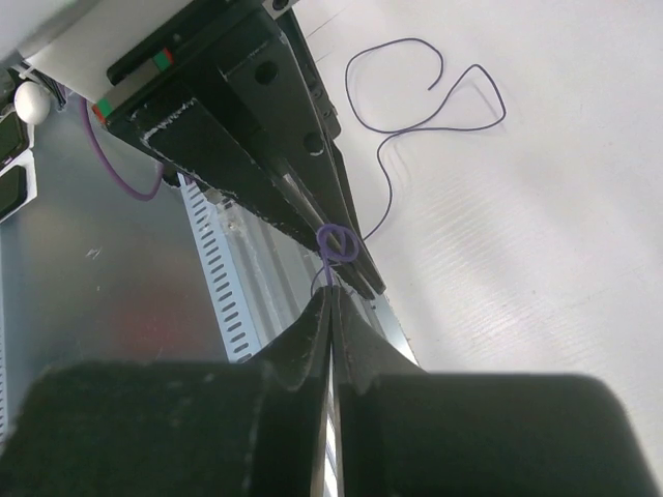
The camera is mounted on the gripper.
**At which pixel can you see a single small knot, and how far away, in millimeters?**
(338,243), 171 mm

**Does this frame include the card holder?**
No.

